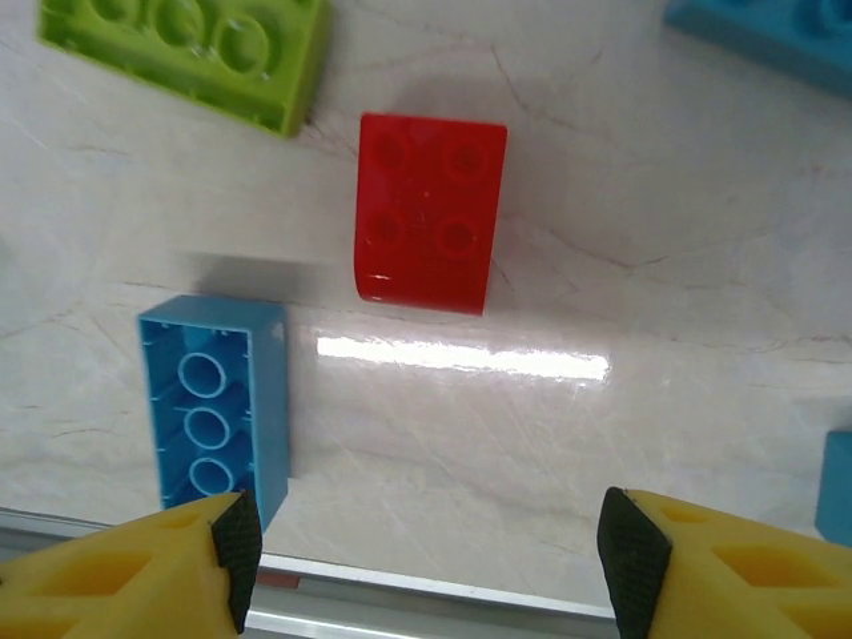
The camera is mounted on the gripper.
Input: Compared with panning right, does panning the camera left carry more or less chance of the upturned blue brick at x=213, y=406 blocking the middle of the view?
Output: more
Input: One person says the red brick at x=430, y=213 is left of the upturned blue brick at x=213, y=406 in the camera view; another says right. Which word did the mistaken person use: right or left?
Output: left
